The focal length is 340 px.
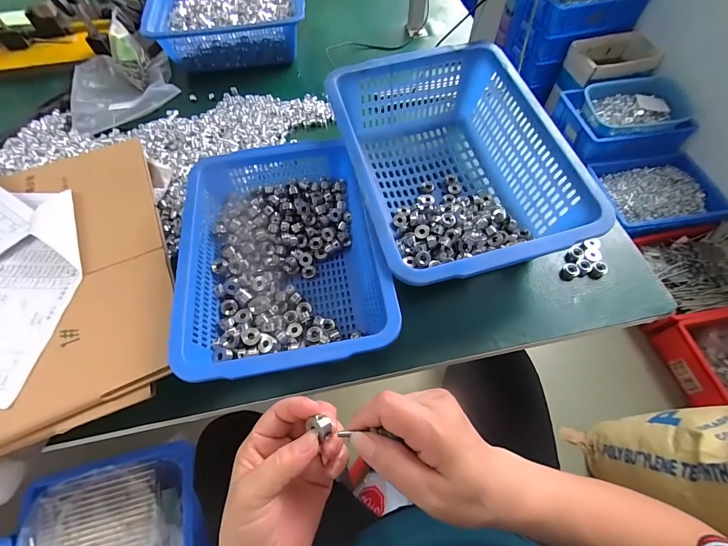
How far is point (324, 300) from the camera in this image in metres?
0.463

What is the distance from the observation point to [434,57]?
1.689 ft

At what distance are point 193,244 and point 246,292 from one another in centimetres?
8.2

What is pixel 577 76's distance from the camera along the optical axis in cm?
150.8

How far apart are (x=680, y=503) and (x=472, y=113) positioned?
0.943m

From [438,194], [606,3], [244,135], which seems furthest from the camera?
[606,3]

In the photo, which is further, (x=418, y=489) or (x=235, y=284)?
(x=235, y=284)

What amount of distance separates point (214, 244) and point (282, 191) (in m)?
0.121

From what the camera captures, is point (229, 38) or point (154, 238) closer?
point (154, 238)

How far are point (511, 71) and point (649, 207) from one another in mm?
1188

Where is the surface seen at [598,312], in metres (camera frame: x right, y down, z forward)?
(0.300, 0.051, 0.440)

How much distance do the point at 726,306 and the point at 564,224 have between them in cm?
105.6

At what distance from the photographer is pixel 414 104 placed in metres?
0.566

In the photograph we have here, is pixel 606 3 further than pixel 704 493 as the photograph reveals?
Yes

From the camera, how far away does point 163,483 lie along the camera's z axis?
2.247 ft

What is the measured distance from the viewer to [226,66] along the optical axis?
0.723 m

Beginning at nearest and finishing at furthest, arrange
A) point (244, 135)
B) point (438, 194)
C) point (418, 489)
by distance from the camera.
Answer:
point (418, 489), point (438, 194), point (244, 135)

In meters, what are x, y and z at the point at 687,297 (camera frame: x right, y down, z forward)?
(1.038, 0.077, 1.106)

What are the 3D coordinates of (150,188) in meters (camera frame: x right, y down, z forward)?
(-0.314, -0.125, 0.504)

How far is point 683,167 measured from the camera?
1427 millimetres

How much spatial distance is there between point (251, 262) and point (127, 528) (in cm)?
57.2

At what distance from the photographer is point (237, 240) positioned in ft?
1.462

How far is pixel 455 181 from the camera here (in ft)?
1.805
